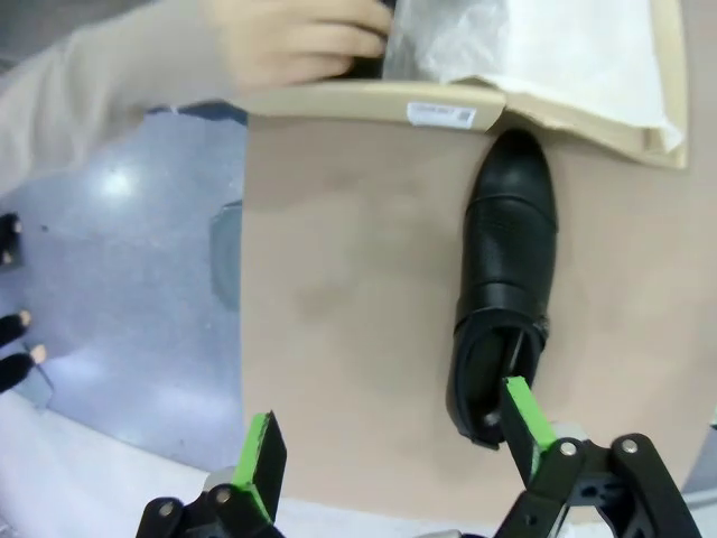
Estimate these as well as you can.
Prompt: What's the z-distance of the point at <532, 376> from the camera?
Response: 1.0 feet.

Prompt: What's the z-distance of the point at <111, 341> from the camera?
Response: 4.8 feet.

Prompt: What's the z-distance of the point at <50, 319> from the camera?
Response: 4.9 feet.

Prompt: What's the z-distance of the point at <489, 474> from the camera?
Response: 1.4 feet.

Prompt: What's the z-distance of the point at <214, 165> from the camera?
Response: 4.1 feet.

Prompt: What's the z-distance of the point at <22, 290> from the camera?
Response: 4.9 feet.

Prompt: Distance, the point at <532, 376> to the point at <489, 474>?
Response: 0.6 feet.

